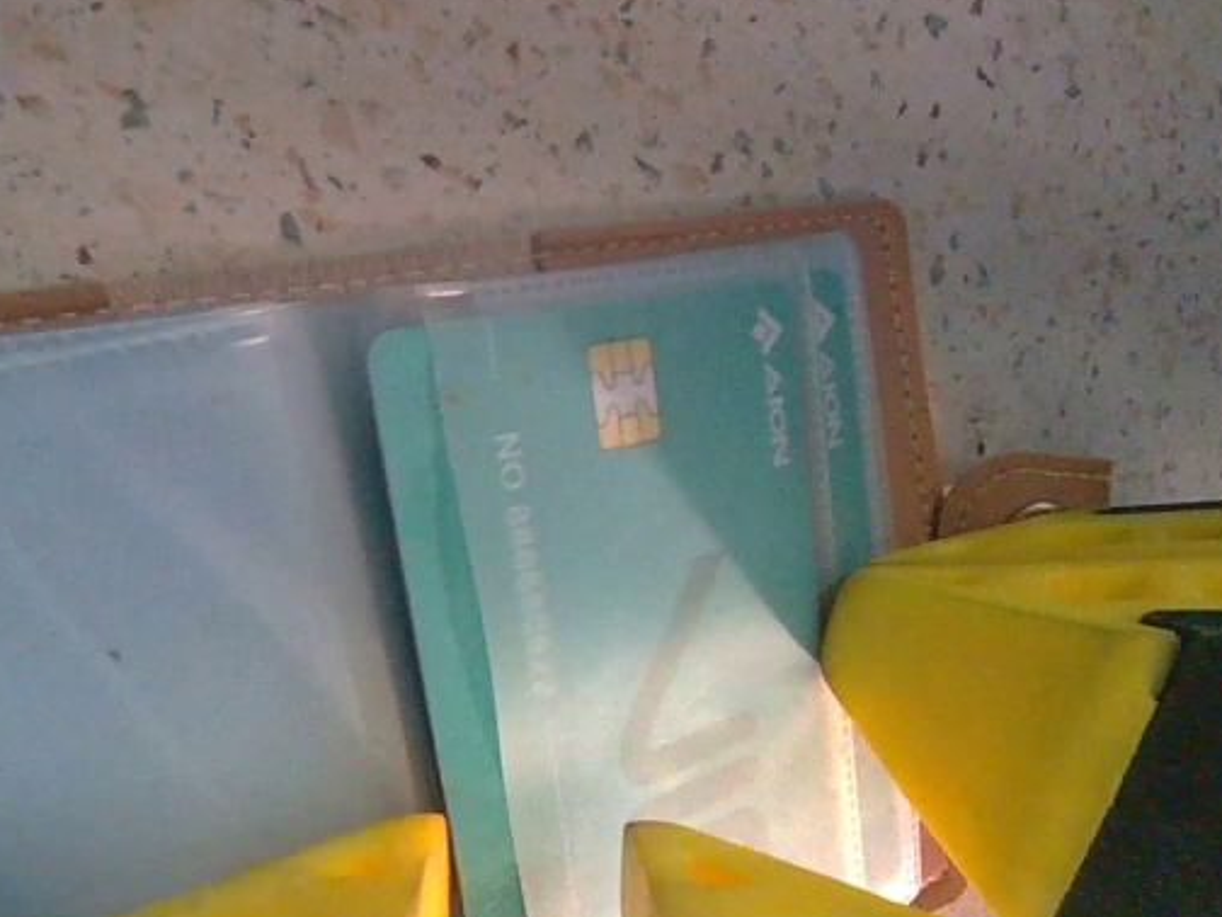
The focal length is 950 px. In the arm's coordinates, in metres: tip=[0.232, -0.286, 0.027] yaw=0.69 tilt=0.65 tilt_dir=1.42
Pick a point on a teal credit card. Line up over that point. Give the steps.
Teal credit card: at (636, 471)
Going straight down, the gripper lands at: (508, 852)
Offset right in the picture ≈ 0.015 m
Offset up in the picture ≈ 0.039 m
Picture right, in the arm's axes = (cos(yaw), sin(yaw)) = (cos(0.69), sin(0.69)) = (0.771, 0.637)
Picture up, in the arm's axes = (-sin(yaw), cos(yaw)) = (-0.637, 0.771)
Move = offset right × picture right + offset up × picture up = 0.015 × (0.771, 0.637) + 0.039 × (-0.637, 0.771) = (-0.013, 0.040) m
New position = tip + move = (0.232, -0.286) + (-0.013, 0.040) = (0.219, -0.246) m
Length of the move = √((-0.013)² + 0.040²) = 0.042 m
Lined up before the move (within 0.02 m)? 0.042 ≥ 0.02, so no
